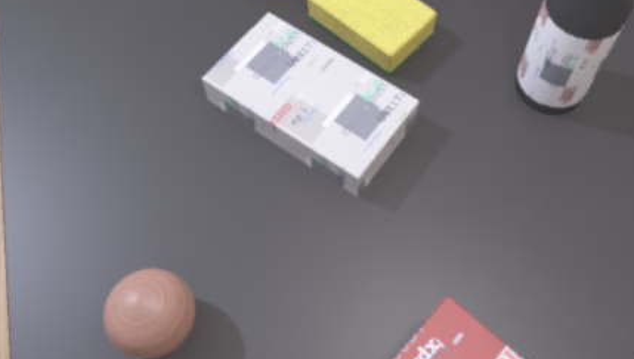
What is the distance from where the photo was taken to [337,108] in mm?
616

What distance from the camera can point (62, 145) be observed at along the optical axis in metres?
0.653

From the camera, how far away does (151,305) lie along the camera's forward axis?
516mm

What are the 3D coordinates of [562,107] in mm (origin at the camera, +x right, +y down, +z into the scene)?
(234, -69, 637)

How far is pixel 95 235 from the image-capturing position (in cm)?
61.3

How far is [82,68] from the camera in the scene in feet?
2.265

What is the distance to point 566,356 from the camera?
0.552 meters

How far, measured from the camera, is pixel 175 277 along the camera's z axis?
1.784ft

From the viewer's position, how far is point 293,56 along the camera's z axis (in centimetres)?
64.3

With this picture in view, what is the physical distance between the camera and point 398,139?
631mm
